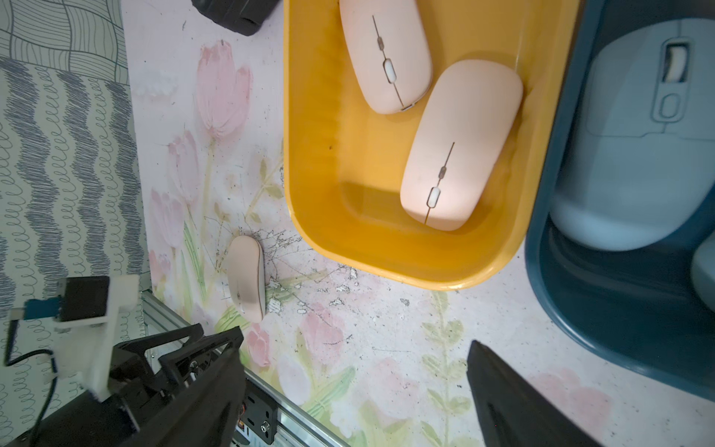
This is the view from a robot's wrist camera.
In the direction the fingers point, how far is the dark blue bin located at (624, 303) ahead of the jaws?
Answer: 0.052 m
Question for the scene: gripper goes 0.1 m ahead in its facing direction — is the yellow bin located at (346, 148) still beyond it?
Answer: yes
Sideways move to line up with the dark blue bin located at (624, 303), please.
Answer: 0.161 m right
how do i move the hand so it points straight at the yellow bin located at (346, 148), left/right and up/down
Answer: 0.009 m left; 0.039 m up
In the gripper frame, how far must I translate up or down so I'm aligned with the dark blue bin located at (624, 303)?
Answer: 0.021 m down
